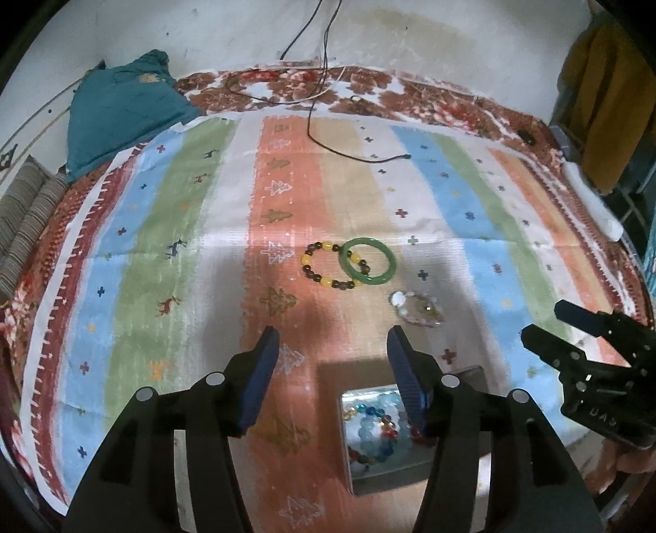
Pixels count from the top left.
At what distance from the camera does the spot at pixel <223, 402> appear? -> I'd say 67 mm.
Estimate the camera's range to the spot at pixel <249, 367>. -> Estimated at 86 mm.
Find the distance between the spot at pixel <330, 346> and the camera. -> Somewhere near 257 mm.
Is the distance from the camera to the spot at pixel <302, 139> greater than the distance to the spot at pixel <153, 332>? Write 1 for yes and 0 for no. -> 1
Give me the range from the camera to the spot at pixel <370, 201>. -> It's roughly 388 mm from the lens.
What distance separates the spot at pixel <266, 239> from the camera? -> It's 320 mm away.
